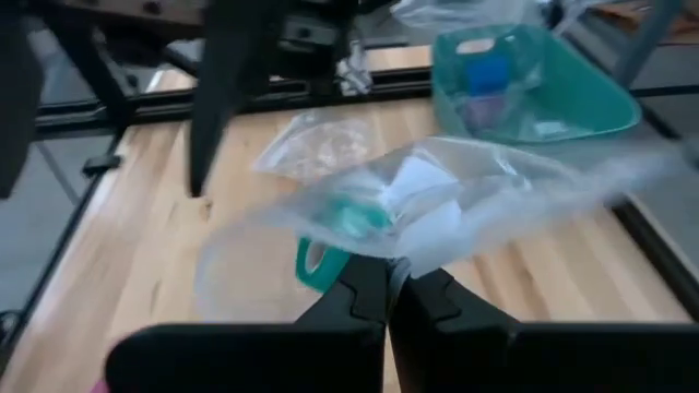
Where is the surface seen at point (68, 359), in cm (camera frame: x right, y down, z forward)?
(-29.3, 17.2, 36.8)

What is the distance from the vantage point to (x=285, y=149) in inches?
22.78

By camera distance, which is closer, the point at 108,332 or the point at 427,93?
the point at 108,332

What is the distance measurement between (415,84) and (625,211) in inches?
15.17

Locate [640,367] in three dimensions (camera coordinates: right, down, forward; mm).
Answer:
(29, 17, 35)

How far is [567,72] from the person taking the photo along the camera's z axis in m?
0.512

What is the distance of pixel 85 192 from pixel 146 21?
18.61 inches

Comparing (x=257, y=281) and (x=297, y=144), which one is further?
(x=297, y=144)

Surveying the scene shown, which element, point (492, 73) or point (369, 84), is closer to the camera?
point (492, 73)

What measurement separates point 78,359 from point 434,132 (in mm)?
559

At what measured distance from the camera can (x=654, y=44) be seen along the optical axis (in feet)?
4.303

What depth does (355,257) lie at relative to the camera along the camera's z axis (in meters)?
0.087

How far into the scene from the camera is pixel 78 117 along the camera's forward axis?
626 millimetres

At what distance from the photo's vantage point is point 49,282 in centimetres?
42.8

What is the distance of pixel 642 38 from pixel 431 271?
1.731m

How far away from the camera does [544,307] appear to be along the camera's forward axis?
38.9 centimetres

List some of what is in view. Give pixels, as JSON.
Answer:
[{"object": "clear plastic bag", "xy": [437, 213]}, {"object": "teal bandage", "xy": [312, 273]}]

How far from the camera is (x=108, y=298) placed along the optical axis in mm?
411
